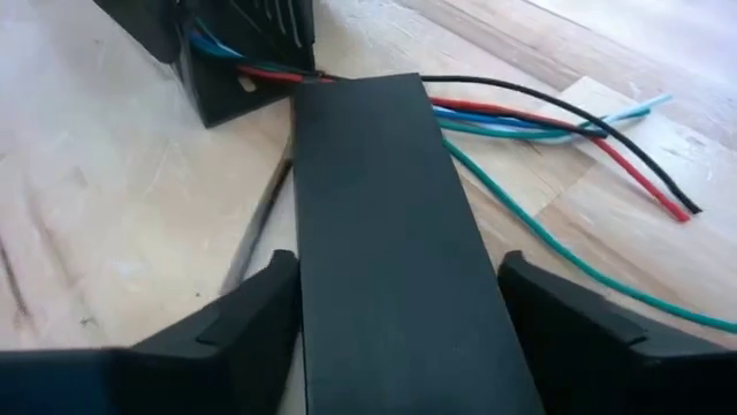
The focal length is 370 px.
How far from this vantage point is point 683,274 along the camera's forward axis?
9.6 cm

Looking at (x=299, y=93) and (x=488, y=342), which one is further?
(x=299, y=93)

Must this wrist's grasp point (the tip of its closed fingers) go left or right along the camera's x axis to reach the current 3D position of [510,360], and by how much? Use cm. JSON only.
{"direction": "right", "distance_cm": 2.0}

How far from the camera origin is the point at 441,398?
0.075m

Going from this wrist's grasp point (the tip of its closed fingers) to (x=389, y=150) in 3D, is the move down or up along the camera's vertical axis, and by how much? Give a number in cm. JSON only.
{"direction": "up", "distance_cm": 3.7}

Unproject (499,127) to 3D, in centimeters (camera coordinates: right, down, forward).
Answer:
(4.4, -2.7, 12.6)

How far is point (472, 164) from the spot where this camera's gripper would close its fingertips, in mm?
41

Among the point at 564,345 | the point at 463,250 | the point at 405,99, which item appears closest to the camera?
the point at 564,345

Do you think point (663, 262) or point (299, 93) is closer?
point (663, 262)

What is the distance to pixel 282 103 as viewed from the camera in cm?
13.3

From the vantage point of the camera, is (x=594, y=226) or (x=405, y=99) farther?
(x=405, y=99)

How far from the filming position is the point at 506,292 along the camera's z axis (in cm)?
9.7

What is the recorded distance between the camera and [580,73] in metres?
0.141

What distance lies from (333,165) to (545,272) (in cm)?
6.5

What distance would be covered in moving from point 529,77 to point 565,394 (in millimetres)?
110

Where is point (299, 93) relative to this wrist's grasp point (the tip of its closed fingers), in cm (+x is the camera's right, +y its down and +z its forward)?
(-3.4, -5.9, 2.1)

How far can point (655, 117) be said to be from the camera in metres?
0.128

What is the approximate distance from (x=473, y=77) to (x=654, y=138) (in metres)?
0.063

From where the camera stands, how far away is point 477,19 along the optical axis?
0.531 ft

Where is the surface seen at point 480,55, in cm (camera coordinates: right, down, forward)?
(4.4, -6.0, 14.7)

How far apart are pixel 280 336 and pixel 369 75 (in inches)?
3.87

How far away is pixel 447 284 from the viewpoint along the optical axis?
91 millimetres

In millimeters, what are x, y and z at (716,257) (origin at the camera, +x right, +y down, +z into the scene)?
(93, 13, 98)

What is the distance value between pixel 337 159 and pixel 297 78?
4.2cm

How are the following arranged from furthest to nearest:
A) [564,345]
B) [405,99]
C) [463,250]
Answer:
[405,99]
[463,250]
[564,345]

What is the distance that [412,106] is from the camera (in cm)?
12.8

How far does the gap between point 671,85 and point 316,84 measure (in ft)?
0.433
